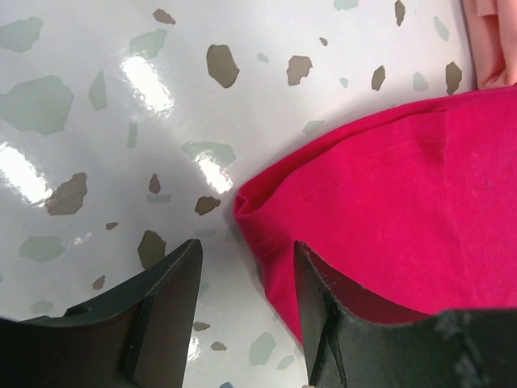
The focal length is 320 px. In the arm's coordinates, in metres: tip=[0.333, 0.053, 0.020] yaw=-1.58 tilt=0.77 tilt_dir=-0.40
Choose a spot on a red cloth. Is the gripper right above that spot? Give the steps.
Red cloth: at (402, 196)
Spot straight below the gripper: (238, 241)
Gap right in the image ~ 0.103 m
Gap up in the image ~ 0.019 m
Image right, in the arm's axes = (cos(yaw), sin(yaw)) = (cos(-1.58), sin(-1.58)) = (-0.009, -1.000)
Image up, in the arm's axes = (-sin(yaw), cos(yaw)) = (1.000, -0.009)
Move = gap right * image right + gap up * image up = 0.103 * (-0.009, -1.000) + 0.019 * (1.000, -0.009) = (0.018, -0.103) m
Target = tip + move = (0.333, 0.053) + (0.018, -0.103) = (0.351, -0.050) m
Length of the move = sqrt(0.018**2 + (-0.103)**2) = 0.105 m
Lined up (within 0.02 m)? 0.105 >= 0.02, so no
